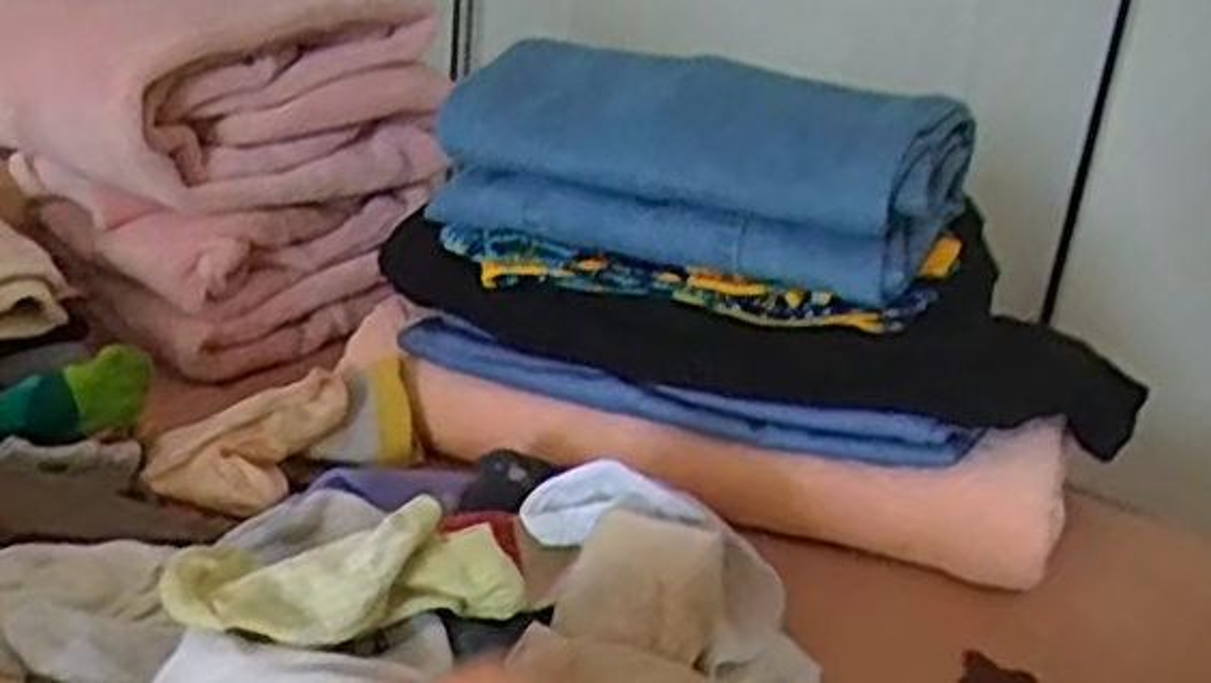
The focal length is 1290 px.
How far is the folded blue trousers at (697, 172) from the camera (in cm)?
61.8
